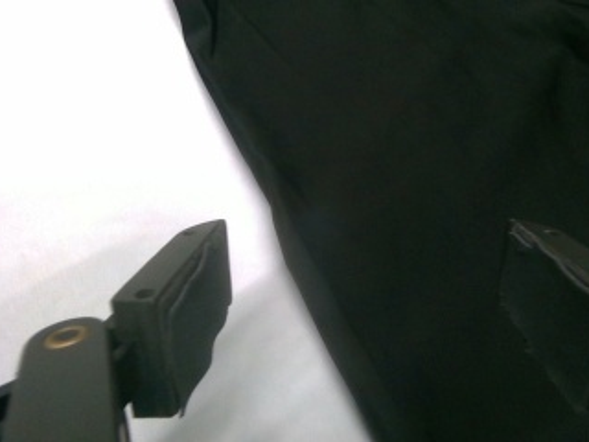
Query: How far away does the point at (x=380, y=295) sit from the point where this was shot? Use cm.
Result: 13.7 centimetres
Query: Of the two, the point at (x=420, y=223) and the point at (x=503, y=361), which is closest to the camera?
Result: the point at (x=503, y=361)
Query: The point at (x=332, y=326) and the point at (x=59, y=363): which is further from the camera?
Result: the point at (x=332, y=326)
